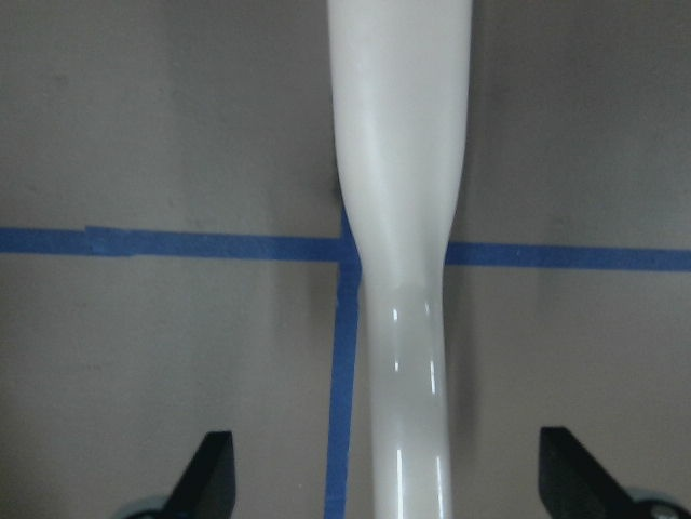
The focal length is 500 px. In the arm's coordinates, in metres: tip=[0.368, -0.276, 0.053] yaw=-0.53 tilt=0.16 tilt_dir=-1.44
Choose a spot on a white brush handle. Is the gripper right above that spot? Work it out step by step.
White brush handle: pixel (400, 51)
Spot straight below the gripper: (385, 443)
Gap right in the image ~ 0.003 m
Gap up in the image ~ 0.116 m
Image right, in the arm's axes = (cos(yaw), sin(yaw)) = (cos(-0.53), sin(-0.53)) = (0.863, -0.506)
Image up, in the arm's axes = (-sin(yaw), cos(yaw)) = (0.506, 0.863)
Move = gap right * image right + gap up * image up = 0.003 * (0.863, -0.506) + 0.116 * (0.506, 0.863) = (0.061, 0.099) m
New position = tip + move = (0.368, -0.276) + (0.061, 0.099) = (0.429, -0.177) m
Length of the move = sqrt(0.061**2 + 0.099**2) = 0.116 m
Lined up (within 0.02 m)? 0.116 >= 0.02, so no
